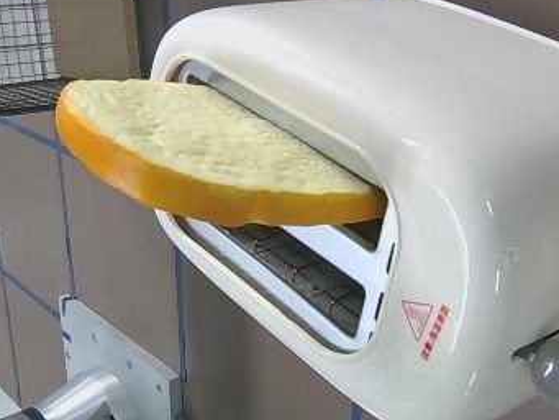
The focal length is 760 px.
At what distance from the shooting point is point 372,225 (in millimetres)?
299

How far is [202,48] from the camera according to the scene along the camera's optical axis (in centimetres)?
33.7

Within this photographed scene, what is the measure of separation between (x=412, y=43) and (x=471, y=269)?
12.7 centimetres

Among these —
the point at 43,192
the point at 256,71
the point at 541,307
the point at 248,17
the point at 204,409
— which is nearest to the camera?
the point at 541,307

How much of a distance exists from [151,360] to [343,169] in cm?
56.5

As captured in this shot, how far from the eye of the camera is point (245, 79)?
31.7cm

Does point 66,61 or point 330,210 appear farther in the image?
point 66,61

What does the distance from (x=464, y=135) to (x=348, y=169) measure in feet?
0.16

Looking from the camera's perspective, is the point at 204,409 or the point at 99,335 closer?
the point at 204,409

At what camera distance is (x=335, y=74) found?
0.962 feet

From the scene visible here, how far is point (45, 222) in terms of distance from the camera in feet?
3.16

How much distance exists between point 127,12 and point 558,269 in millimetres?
508

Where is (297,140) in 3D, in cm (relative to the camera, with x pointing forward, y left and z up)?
(30.8, -0.7, 2.8)

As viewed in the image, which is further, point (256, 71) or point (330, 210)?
point (256, 71)

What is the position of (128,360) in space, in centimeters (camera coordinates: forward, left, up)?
(83.7, 16.5, -16.4)

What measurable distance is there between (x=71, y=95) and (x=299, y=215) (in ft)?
0.31

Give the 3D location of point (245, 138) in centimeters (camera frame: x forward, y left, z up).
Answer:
(29.1, 1.3, 2.7)

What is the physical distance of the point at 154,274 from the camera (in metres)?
0.77

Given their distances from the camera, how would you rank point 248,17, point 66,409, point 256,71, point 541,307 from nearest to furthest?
point 541,307
point 256,71
point 248,17
point 66,409

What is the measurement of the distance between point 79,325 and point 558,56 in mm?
713

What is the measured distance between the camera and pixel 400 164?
0.857 ft

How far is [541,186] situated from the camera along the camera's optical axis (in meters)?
0.26

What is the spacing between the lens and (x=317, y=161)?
0.29 metres
